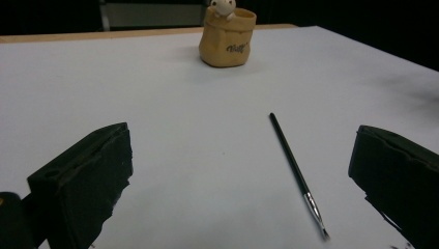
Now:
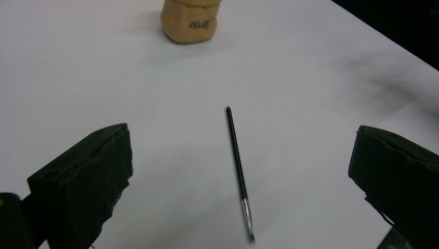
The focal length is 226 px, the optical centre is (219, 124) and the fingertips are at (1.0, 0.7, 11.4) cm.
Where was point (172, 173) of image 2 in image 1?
[221, 168]
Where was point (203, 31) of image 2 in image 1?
[238, 55]
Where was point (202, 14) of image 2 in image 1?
[238, 38]
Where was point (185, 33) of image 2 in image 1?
[223, 56]
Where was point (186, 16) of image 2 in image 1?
[224, 39]
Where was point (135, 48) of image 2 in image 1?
[176, 70]
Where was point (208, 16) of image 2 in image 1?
[243, 40]
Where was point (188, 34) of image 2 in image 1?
[226, 57]
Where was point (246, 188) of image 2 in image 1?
[306, 183]
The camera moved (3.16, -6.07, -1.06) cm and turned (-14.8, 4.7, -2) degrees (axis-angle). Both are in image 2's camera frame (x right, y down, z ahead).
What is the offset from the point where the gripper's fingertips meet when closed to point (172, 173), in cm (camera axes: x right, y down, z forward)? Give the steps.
Match in image 1: (221, 168)
Lens distortion: small
Without the rotation = (221, 168) rotated by (14.8, -4.7, 2) degrees = (202, 109)
Shift in y = 109 − 173 = -64 px
Pixels from centre = 109 − 124 = -15 px
Depth = (focal length × move down − pixels from centre × move ahead) / shift = (226 × (-6.07) − (-15) × (-1.06)) / (-64) = (-1371.82 − 15.9) / (-64) = -1387.72 / (-64) = 21.7 cm
Right of the camera = (x − centre x) × depth / focal length = (172 − 219) × 21.7 / 226 = -4.5 cm
Down from the camera = (y − centre y) × depth / focal length = (173 − 124) × 21.7 / 226 = 4.7 cm
From the fingertips = (right, down, depth) − fingertips = (-4.5, 4.7, 21.7) − (1.0, 0.7, 11.4) = (-5.5, 4.0, 10.3) cm
Would the fingertips close on that exact spot? no
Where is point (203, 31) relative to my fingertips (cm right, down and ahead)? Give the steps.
Match in image 1: (238, 55)
Lens distortion: small
Without the rotation = (238, 55) rotated by (14.8, -4.7, 2) degrees = (224, -15)
Shift in y = -15 − 31 = -46 px
Pixels from centre = -15 − 124 = -139 px
Depth = (focal length × move down − pixels from centre × move ahead) / shift = (226 × (-6.07) − (-139) × (-1.06)) / (-46) = (-1371.82 − 147.34) / (-46) = -1519.16 / (-46) = 33.0 cm
Right of the camera = (x − centre x) × depth / focal length = (203 − 219) × 33.0 / 226 = -2.3 cm
Down from the camera = (y − centre y) × depth / focal length = (31 − 124) × 33.0 / 226 = -13.6 cm
From the fingertips = (right, down, depth) − fingertips = (-2.3, -13.6, 33.0) − (1.0, 0.7, 11.4) = (-3.3, -14.3, 21.6) cm
Would the fingertips close on that exact spot? no
